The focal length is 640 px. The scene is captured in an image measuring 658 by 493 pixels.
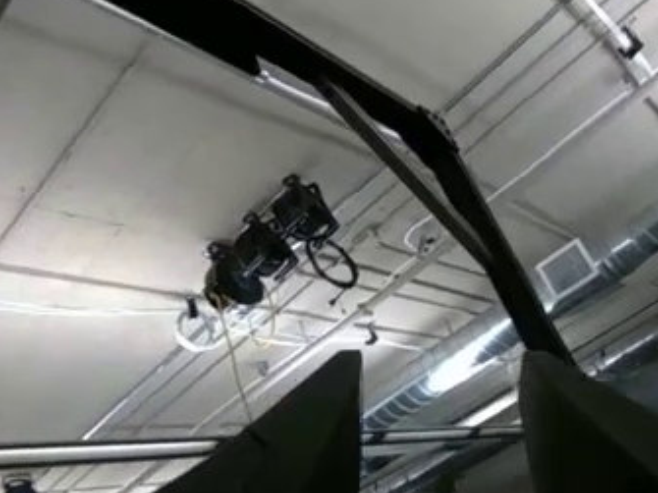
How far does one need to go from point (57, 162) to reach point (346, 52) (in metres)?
1.17

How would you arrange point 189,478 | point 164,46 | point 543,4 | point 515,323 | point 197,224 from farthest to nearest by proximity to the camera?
point 197,224 → point 543,4 → point 164,46 → point 515,323 → point 189,478

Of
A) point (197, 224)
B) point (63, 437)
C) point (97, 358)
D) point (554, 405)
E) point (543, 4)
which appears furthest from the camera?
point (63, 437)

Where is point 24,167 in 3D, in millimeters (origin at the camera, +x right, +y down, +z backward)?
(-1134, -292, -2478)

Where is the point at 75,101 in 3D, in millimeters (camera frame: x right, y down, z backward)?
(-877, -504, -2300)

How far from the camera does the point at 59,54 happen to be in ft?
7.01

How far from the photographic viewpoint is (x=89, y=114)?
235.9 centimetres

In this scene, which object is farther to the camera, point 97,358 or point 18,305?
point 97,358

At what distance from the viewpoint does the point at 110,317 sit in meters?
3.37

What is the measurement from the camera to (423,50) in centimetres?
258.2

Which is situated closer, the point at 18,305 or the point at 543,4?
the point at 543,4

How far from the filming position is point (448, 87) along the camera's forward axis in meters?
2.79

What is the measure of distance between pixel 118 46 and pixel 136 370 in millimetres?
2206

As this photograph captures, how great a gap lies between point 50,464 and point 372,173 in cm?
190.3

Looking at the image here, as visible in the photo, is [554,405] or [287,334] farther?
[287,334]

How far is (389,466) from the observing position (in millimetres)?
5788

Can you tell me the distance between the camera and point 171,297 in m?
3.42

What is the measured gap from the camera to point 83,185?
263.3cm

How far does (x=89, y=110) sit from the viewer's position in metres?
2.34

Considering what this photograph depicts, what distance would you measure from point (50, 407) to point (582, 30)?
3542mm

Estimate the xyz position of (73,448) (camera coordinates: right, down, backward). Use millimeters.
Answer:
(-1063, 849, -2715)

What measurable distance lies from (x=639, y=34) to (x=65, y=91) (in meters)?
2.40

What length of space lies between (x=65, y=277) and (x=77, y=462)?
0.84 m
